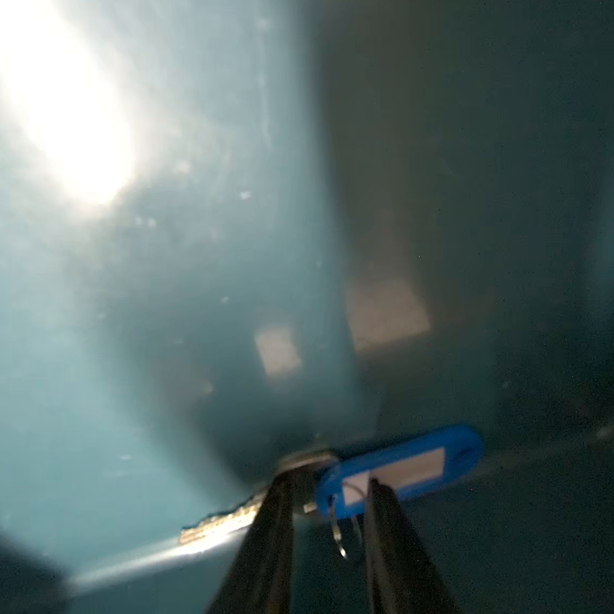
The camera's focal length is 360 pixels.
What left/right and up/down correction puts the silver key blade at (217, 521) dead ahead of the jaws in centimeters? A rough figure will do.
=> left by 3 centimeters, then down by 1 centimeter
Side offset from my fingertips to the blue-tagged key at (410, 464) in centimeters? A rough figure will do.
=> right by 2 centimeters
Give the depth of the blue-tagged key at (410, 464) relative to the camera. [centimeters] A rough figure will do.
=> about 10 centimeters
